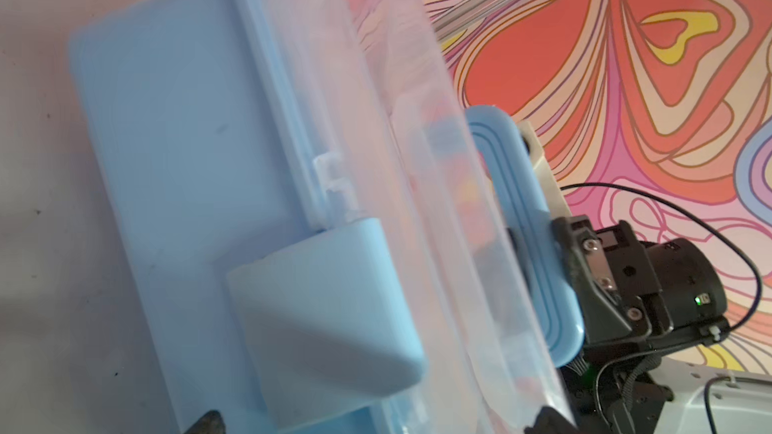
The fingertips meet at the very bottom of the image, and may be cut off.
fingertips to the blue latch at column 325, row 319, forward component along the tool axis only? Use centimeters. Answer in a sentence.
=> In the gripper's forward direction, the gap from the tips to the blue latch at column 325, row 319 measures 1.2 cm.
Estimate how far the blue latch at column 325, row 319 sits to the left or right of the gripper tips. Use centimeters. Answer in a sentence.
=> To line the gripper up with the blue latch at column 325, row 319, it needs to move 1.3 cm left.
Is the blue latch at column 325, row 319 higher or lower than the gripper's aim point in the wrist camera, and by what distance? Use centimeters. Answer in a sentence.
=> The vertical component of the blue latch at column 325, row 319's offset from the gripper axis, in the wrist image, is 2.8 cm up.
